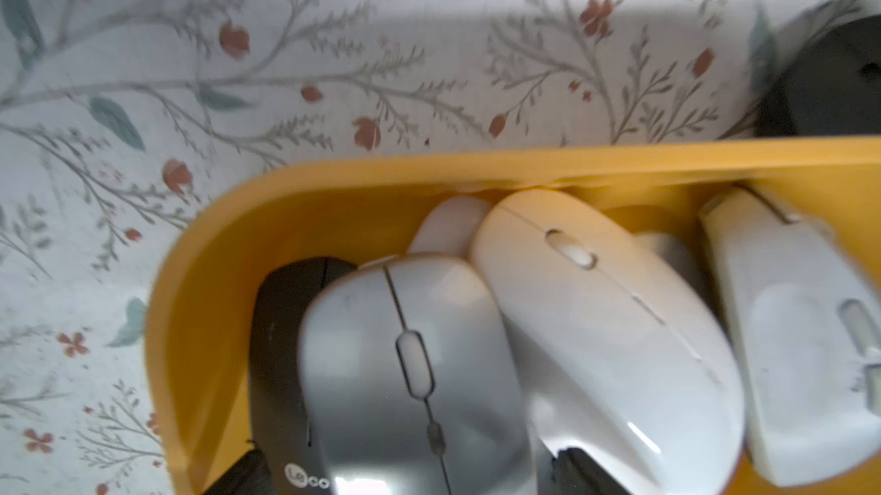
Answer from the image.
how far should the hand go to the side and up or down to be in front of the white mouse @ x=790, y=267 Right: 0.108 m; up: 0.048 m
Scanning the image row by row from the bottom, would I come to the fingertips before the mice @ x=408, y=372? Yes
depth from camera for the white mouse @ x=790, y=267 Roughly 0.094 m
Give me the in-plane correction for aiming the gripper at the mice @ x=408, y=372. Left: 0.000 m; up: 0.030 m
